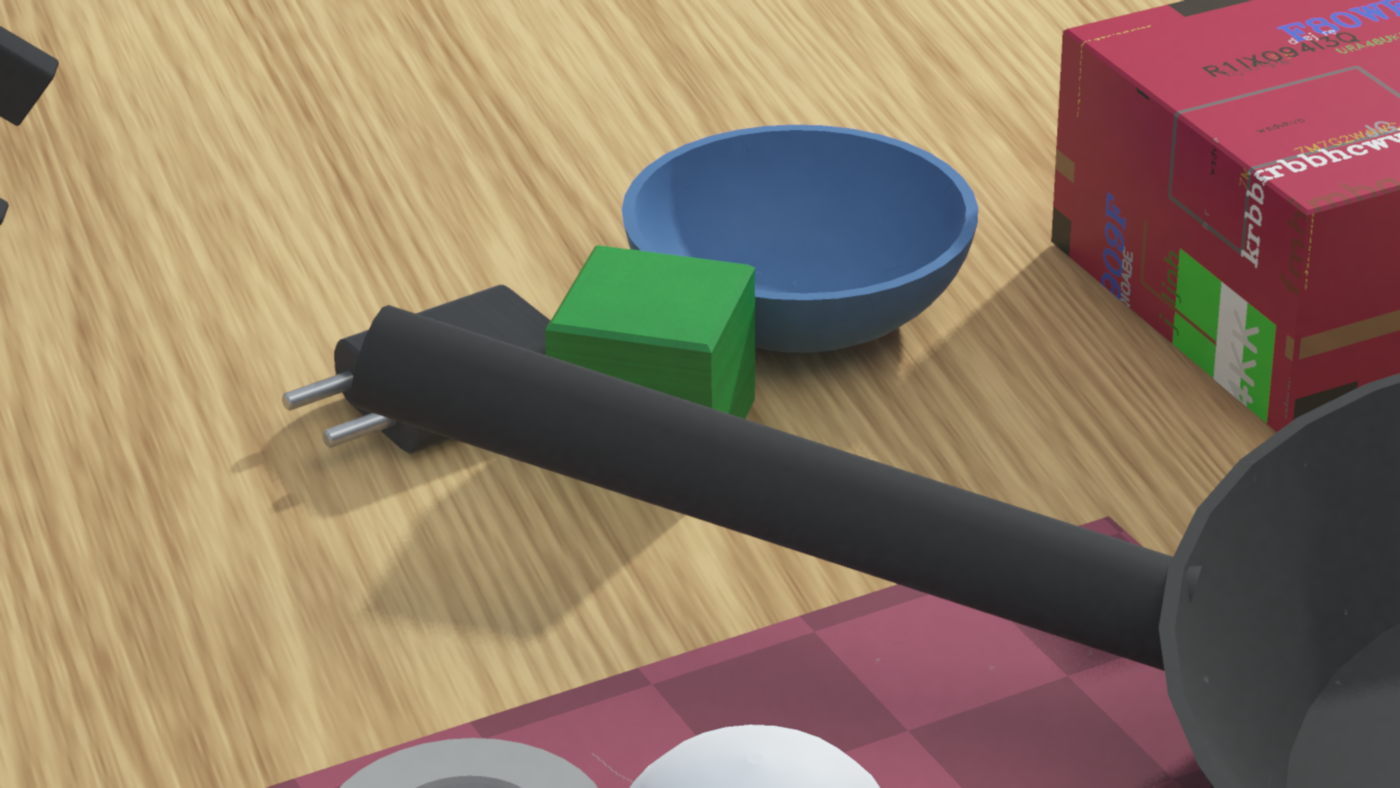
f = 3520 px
Find the depth of point (471,170). Give it in inches. Just the number.
36.2

I want to know how far the bowl at (811,226) is from the camera. Give it in inches. Just the number.
34.6

Give me the range from the camera to point (1350,428). Give it in inches. Just the number.
29.0

